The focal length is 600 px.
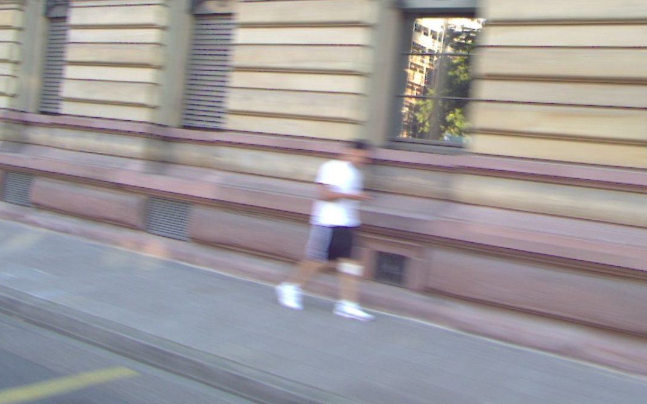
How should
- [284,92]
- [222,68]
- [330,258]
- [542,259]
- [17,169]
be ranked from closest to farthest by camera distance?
[542,259] < [330,258] < [284,92] < [222,68] < [17,169]

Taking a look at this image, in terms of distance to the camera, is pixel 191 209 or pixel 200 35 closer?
pixel 191 209

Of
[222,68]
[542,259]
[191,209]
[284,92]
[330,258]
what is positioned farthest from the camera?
[222,68]

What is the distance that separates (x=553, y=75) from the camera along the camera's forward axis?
552cm

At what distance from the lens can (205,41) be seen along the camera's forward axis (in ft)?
29.6

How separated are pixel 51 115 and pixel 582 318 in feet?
31.0

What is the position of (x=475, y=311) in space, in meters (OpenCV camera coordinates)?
(1.52, 1.05, 5.81)

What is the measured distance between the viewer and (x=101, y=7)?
31.4ft

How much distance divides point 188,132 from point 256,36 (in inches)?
70.5

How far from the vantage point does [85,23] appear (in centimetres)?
964

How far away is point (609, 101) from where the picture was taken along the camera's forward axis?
5261mm

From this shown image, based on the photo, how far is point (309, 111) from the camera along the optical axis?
282 inches

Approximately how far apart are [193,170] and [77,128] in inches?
83.4

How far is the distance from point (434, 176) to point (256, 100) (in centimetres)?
251

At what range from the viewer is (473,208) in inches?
236

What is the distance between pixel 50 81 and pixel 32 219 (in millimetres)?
2510

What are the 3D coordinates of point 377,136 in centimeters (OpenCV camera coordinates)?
(65, -75, 711)

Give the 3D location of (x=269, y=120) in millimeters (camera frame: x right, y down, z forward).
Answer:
(-640, -979, 7610)

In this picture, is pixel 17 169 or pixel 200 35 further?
pixel 17 169

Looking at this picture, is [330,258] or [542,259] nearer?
[542,259]

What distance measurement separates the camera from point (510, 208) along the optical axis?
5.74 m

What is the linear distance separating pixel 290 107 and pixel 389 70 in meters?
1.27

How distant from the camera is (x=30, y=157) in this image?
10.7m
